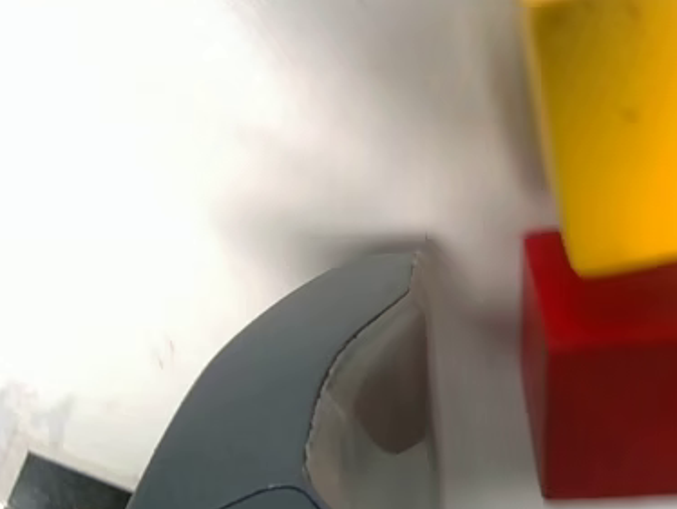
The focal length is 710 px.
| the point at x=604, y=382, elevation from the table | 1.7 in |
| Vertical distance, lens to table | 5.1 in |
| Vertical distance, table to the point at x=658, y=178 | 1.6 in |
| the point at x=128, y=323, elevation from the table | 0.0 in |
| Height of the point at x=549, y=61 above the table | 1.6 in |
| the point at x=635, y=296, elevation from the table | 1.2 in |
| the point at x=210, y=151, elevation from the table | 0.0 in |
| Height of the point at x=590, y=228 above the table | 1.6 in |
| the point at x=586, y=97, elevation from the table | 1.6 in |
